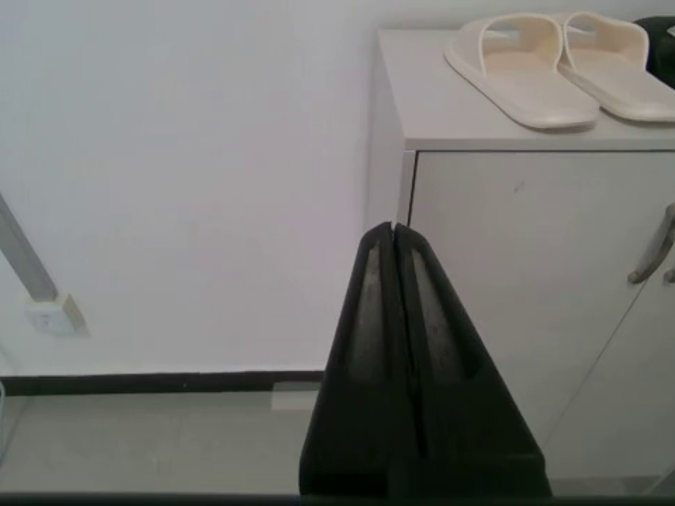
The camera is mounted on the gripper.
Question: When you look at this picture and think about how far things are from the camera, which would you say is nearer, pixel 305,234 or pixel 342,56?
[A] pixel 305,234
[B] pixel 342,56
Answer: [B] pixel 342,56

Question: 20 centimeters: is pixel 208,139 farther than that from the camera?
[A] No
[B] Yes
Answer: [B] Yes

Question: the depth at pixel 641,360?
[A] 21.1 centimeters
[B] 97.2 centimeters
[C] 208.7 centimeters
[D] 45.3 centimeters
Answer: [D] 45.3 centimeters

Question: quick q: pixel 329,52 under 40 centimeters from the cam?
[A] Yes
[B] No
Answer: [B] No

